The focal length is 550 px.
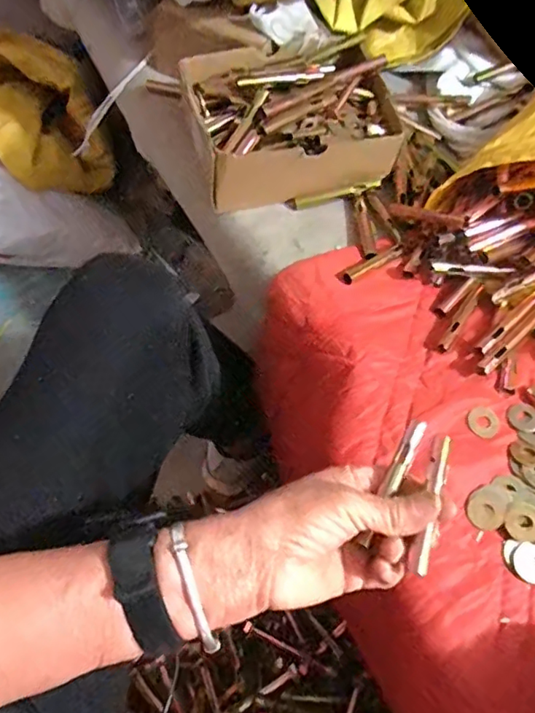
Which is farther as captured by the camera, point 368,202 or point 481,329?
point 368,202

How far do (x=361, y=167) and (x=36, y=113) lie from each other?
2.294 ft

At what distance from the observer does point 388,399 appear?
16.64 inches

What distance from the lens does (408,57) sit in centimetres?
63.2

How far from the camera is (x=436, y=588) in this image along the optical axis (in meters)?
0.360

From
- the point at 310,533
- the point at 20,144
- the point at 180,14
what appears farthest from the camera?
the point at 20,144

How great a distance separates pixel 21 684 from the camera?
281 mm

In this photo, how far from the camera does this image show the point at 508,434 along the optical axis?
41.5 centimetres

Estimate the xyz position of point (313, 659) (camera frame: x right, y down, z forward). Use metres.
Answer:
(0.047, 0.313, 0.567)

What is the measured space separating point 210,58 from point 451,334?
0.358 m

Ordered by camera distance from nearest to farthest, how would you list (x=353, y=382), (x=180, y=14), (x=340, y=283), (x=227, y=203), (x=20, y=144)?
(x=353, y=382) → (x=340, y=283) → (x=227, y=203) → (x=180, y=14) → (x=20, y=144)

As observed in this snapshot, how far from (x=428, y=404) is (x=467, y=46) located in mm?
456

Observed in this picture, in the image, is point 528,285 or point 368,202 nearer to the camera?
point 528,285

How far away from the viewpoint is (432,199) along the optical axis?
50.0 centimetres

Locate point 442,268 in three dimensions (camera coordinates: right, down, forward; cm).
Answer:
(14.7, -7.4, 46.2)

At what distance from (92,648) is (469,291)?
1.271 feet

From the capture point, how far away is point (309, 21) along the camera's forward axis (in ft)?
1.903

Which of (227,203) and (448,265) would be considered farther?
(227,203)

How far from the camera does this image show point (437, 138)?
1.935 feet

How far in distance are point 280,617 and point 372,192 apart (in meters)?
0.451

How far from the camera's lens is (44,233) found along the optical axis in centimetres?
94.6

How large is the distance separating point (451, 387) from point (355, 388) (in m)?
0.080

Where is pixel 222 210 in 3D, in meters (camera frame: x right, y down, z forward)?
(-0.043, -0.139, 0.524)
